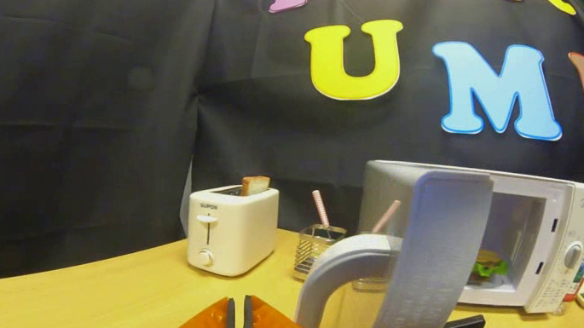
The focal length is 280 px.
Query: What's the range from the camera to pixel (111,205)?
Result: I'd estimate 0.736 m.
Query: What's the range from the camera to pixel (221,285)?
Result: I'd estimate 0.425 m.
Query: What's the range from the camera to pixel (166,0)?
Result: I'd estimate 0.841 m.
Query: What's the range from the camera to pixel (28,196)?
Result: I'd estimate 0.502 m.
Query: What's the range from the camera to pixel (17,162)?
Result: I'd estimate 0.472 m.
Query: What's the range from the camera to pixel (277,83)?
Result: I'd estimate 0.879 m.
